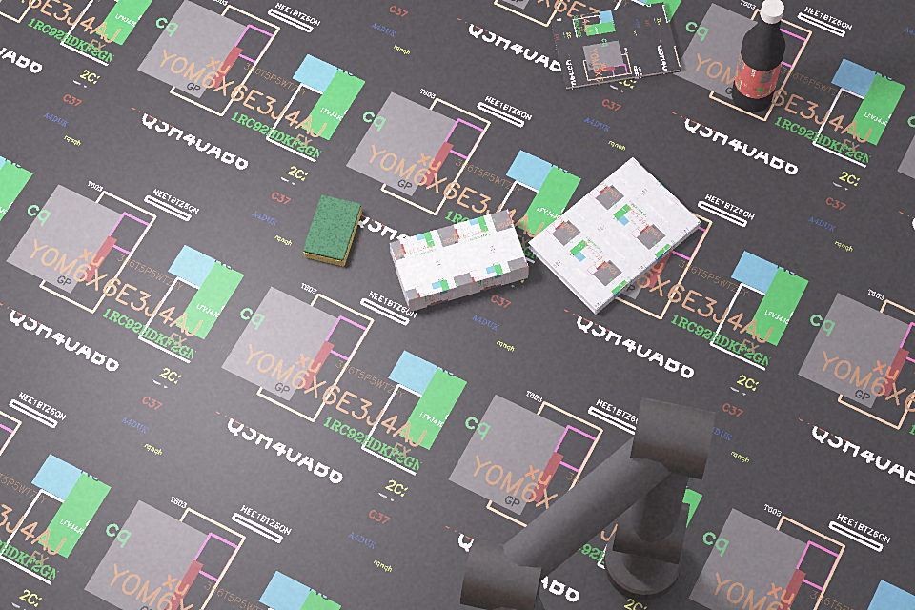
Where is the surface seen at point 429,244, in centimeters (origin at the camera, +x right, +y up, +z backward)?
(-3.9, 8.4, -268.3)

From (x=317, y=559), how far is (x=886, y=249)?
35.60 inches

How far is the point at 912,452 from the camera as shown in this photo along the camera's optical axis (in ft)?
8.485

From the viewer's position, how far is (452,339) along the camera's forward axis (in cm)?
266.5

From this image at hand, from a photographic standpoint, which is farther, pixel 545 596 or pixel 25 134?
pixel 25 134

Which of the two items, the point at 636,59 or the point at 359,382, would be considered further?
the point at 636,59

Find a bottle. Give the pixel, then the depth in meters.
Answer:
[760, 60], 2.677 meters

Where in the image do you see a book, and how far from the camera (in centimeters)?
[615,46], 284.4 centimeters

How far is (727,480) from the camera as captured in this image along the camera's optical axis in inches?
101.35

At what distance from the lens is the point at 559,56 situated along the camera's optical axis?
2.838 m

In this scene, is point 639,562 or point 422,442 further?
point 422,442

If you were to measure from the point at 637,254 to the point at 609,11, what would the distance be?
40.5cm

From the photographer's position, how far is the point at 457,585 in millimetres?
2522

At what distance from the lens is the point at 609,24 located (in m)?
2.860

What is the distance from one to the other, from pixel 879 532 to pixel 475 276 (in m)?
0.640

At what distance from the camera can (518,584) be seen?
214.3 centimetres

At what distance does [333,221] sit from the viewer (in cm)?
271.6

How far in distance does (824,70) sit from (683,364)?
0.519 metres

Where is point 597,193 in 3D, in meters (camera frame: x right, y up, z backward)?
(0.198, 0.157, -2.736)
